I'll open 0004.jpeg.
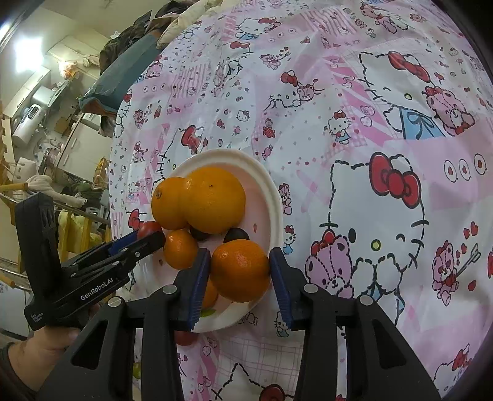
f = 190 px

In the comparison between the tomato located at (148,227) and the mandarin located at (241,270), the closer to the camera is the mandarin.
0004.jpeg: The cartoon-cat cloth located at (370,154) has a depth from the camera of 0.115 meters.
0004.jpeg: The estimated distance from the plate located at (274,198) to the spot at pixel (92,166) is 2.549 meters.
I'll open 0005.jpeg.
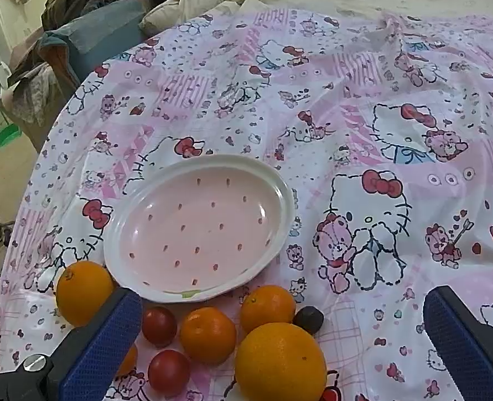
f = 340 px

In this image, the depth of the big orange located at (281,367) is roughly 0.187 meters.
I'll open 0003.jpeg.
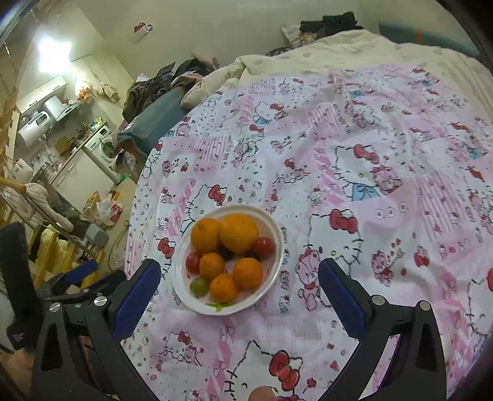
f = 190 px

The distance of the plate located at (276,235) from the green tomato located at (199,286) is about 0.142 meters.
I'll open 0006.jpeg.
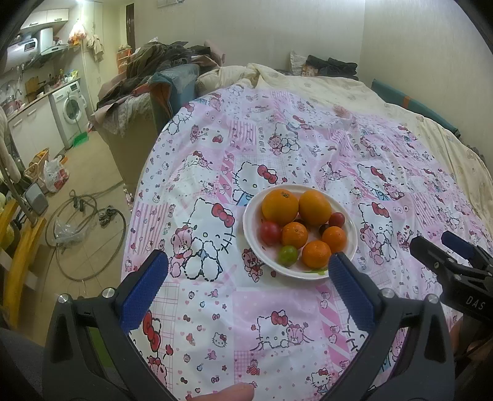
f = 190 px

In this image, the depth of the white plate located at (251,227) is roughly 0.294 meters.
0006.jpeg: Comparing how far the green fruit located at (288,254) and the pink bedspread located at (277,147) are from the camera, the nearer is the green fruit.
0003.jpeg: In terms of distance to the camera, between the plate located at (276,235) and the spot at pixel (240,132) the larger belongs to the spot at pixel (240,132).
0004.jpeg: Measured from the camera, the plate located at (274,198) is 0.153 meters away.
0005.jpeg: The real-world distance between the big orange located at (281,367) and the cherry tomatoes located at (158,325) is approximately 0.115 meters.
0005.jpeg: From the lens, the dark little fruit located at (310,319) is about 0.241 meters away.
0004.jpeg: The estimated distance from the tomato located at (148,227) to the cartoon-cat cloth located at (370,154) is 0.222 meters.
